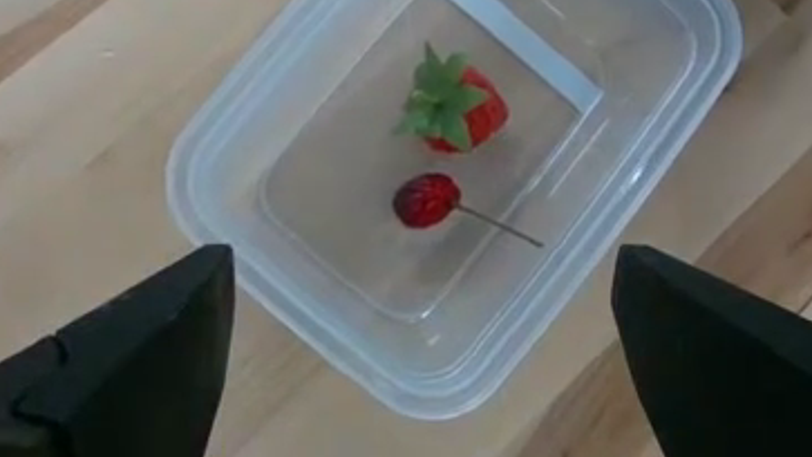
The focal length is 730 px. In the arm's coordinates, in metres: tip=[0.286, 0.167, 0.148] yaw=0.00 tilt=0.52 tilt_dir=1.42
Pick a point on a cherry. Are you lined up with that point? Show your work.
Cherry: pixel (423, 202)
Where the gripper would land: (366, 278)
Error right in the image ≈ 0.021 m
Error up in the image ≈ 0.027 m
Image right, in the arm's axes = (cos(yaw), sin(yaw)) = (cos(0.00), sin(0.00)) = (1.000, 0.000)
Image up, in the arm's axes = (-sin(yaw), cos(yaw)) = (0.000, 1.000)
Move = error right × image right + error up × image up = 0.021 × (1.000, 0.000) + 0.027 × (0.000, 1.000) = (0.021, 0.027) m
Target = tip + move = (0.286, 0.167) + (0.021, 0.027) = (0.307, 0.194) m
Length of the move = √(0.021² + 0.027²) = 0.034 m
Lined up (within 0.02 m)? 0.034 ≥ 0.02, so no
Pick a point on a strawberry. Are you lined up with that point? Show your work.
Strawberry: pixel (452, 104)
Where the gripper would land: (366, 278)
Error right in the image ≈ 0.027 m
Error up in the image ≈ 0.058 m
Image right, in the arm's axes = (cos(yaw), sin(yaw)) = (cos(0.00), sin(0.00)) = (1.000, 0.000)
Image up, in the arm's axes = (-sin(yaw), cos(yaw)) = (0.000, 1.000)
Move = error right × image right + error up × image up = 0.027 × (1.000, 0.000) + 0.058 × (0.000, 1.000) = (0.027, 0.058) m
Target = tip + move = (0.286, 0.167) + (0.027, 0.058) = (0.313, 0.225) m
Length of the move = √(0.027² + 0.058²) = 0.064 m
Lined up (within 0.02 m)? 0.064 ≥ 0.02, so no
